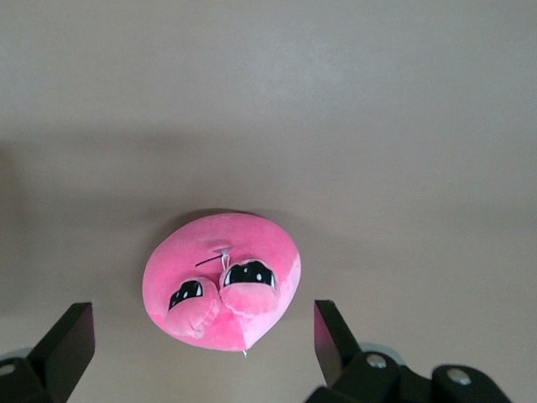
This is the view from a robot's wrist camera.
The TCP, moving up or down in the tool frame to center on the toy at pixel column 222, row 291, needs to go 3 inches down.
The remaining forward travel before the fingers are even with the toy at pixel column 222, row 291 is 7 inches.
